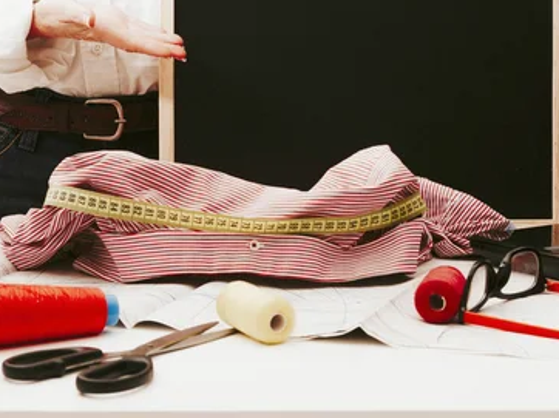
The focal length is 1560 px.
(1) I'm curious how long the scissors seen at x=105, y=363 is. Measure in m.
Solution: 0.19
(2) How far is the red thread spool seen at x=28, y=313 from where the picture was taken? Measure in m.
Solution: 1.33
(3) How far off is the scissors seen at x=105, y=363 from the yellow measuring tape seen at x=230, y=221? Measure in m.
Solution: 0.32
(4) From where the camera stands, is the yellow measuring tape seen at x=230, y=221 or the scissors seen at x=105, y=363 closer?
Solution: scissors
